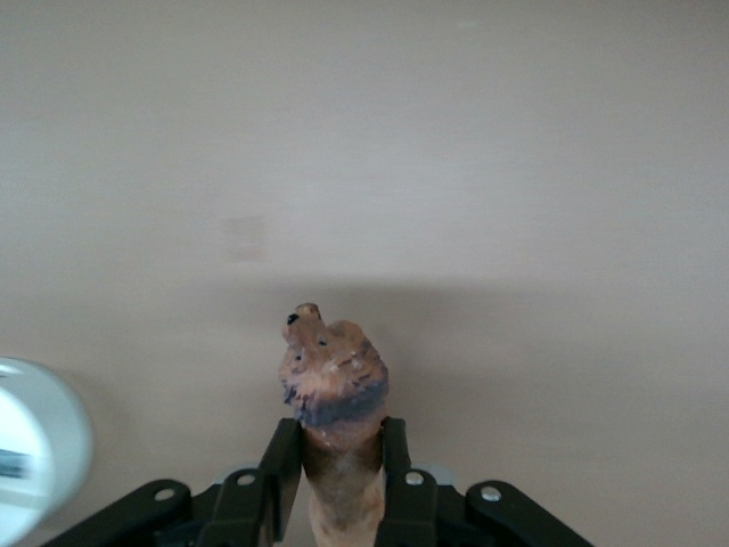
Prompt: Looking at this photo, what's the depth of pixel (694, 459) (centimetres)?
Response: about 29.1 cm

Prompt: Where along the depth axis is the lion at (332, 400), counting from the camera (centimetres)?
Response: about 14.2 cm

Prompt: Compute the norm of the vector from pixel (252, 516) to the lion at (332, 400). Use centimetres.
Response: about 4.9 cm

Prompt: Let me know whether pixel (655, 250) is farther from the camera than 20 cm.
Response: yes

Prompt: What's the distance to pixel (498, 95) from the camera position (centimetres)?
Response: about 27.6 cm

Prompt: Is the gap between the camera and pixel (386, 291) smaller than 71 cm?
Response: yes

